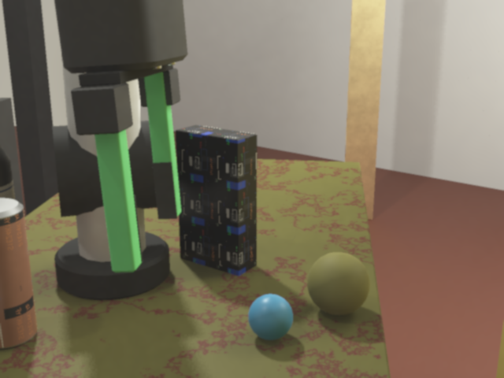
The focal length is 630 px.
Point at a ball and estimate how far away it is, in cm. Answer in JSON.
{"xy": [270, 316], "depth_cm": 58.4}
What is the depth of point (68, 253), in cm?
71.7
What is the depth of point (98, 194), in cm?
66.2
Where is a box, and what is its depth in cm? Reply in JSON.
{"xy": [217, 198], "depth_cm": 73.0}
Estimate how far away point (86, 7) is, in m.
0.31
